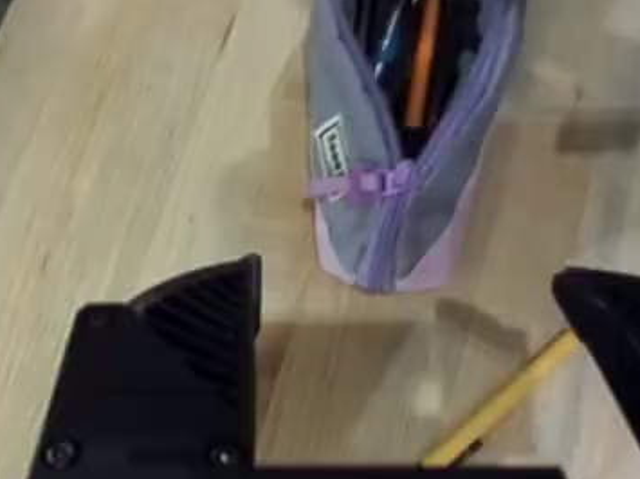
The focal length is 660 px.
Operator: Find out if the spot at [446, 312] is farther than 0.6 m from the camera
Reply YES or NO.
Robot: NO
